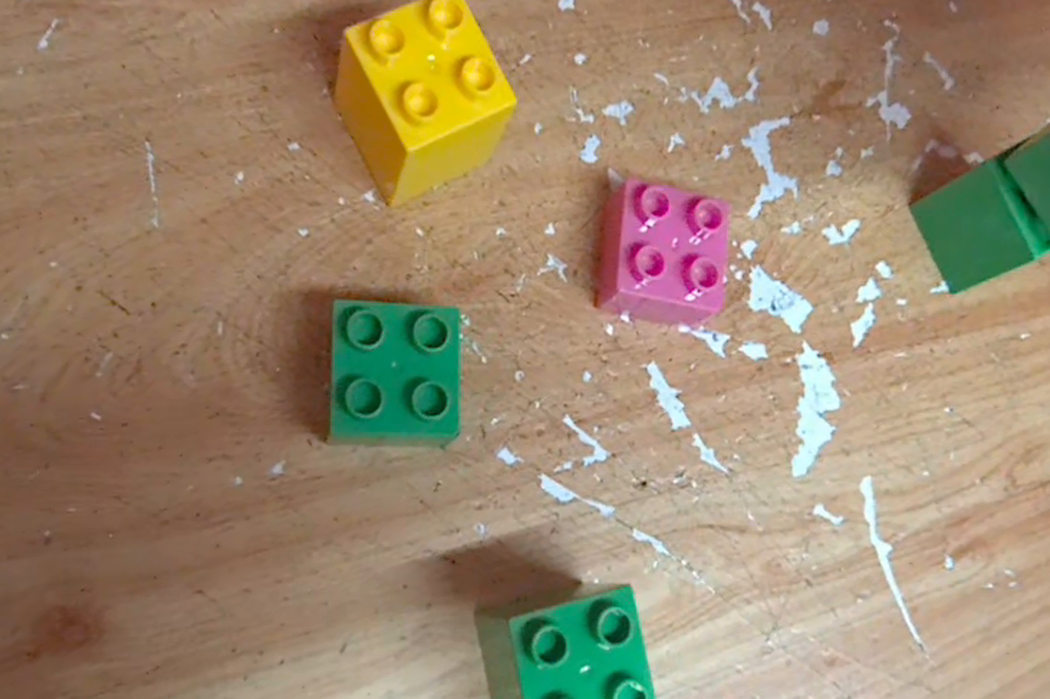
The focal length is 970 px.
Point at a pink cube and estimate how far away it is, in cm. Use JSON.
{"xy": [668, 234], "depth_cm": 26.7}
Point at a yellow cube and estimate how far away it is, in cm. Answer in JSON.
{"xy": [428, 102], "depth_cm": 23.0}
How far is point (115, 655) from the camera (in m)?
0.23
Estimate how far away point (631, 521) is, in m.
0.27
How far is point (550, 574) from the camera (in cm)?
26.1
